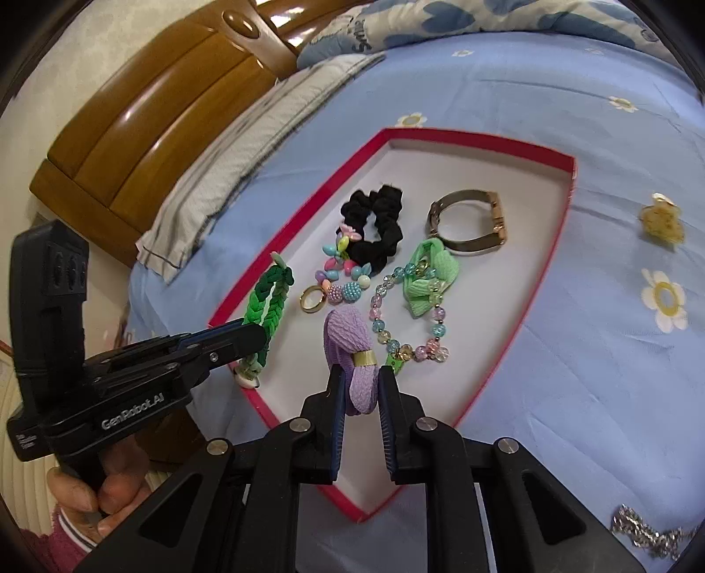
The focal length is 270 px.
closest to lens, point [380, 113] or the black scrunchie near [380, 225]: The black scrunchie near [380, 225].
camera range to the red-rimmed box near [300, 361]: 0.195 m.
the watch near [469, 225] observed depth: 0.187 m.
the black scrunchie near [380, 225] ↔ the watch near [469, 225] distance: 0.068 m.
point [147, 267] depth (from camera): 0.468 m.
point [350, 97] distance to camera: 0.431 m.
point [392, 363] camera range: 0.161 m.
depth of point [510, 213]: 0.174 m.
